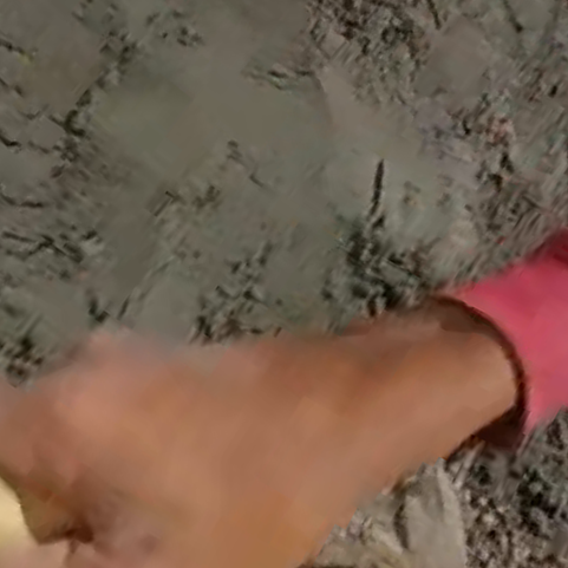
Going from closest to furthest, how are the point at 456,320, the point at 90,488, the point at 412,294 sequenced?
the point at 90,488 → the point at 456,320 → the point at 412,294

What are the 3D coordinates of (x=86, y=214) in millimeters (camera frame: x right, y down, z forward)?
(-160, -58, 709)

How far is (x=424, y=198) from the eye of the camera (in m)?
0.69

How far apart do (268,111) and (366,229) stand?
0.13 metres

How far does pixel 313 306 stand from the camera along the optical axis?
0.69 metres

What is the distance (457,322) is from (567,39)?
1.785 feet

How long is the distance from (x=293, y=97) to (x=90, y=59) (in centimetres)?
18.3

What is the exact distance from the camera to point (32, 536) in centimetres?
23.5

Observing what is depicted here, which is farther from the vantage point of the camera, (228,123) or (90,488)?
(228,123)

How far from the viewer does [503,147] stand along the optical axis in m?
0.70

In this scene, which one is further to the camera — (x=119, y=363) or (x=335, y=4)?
(x=335, y=4)

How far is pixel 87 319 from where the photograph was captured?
70.5 cm

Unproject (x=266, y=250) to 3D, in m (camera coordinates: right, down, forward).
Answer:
(-0.014, -0.028, 0.697)

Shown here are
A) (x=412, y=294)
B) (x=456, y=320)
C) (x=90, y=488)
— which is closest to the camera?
(x=90, y=488)

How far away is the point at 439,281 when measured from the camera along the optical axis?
68.5 centimetres

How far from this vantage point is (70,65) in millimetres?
750

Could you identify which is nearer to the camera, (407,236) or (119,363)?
(119,363)

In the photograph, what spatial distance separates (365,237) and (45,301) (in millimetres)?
263

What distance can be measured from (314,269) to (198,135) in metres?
0.15

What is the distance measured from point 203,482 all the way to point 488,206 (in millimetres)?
518

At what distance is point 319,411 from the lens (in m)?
0.23

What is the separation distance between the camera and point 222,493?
0.23 m

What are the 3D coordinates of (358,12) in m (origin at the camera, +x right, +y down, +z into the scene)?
(0.066, -0.242, 0.734)
